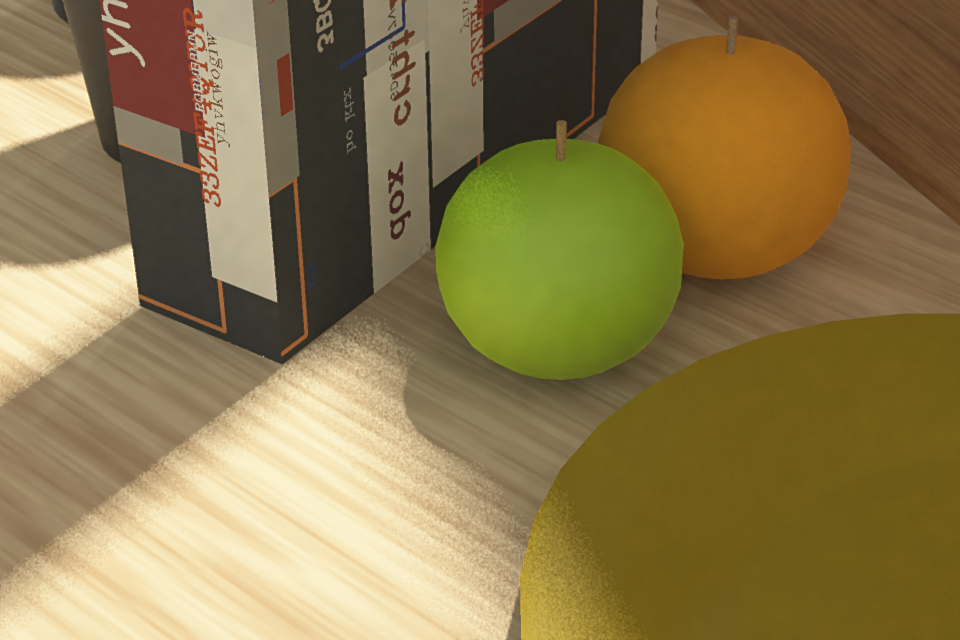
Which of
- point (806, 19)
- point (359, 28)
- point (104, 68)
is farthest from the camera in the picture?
point (806, 19)

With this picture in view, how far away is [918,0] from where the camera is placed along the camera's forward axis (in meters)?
0.67

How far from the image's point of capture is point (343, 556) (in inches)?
17.53

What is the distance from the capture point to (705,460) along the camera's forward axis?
455mm

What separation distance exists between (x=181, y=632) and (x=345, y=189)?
0.13 metres

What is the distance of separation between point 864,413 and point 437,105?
14.6 centimetres

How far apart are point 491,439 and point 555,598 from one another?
0.08m

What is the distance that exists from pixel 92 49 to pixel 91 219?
0.05 metres

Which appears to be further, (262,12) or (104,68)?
(104,68)

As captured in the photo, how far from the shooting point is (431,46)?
1.702 feet

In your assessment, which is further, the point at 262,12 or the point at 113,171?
the point at 113,171

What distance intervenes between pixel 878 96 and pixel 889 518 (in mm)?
202

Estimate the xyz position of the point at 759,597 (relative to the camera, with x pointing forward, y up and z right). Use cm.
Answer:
(42.7, -6.1, 6.2)

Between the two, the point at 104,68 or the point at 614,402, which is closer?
the point at 614,402

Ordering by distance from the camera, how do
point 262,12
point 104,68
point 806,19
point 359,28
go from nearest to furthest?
1. point 262,12
2. point 359,28
3. point 104,68
4. point 806,19

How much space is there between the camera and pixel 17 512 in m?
0.46

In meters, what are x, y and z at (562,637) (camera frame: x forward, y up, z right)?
(0.403, -0.066, 0.017)

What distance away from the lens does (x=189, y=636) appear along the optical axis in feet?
1.39

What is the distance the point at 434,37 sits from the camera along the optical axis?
1.702ft

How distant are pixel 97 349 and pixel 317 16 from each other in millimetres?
112

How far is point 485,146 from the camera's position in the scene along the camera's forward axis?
560mm

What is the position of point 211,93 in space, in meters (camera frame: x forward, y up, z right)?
(0.471, 0.055, -0.066)

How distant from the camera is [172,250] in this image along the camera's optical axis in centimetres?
51.0
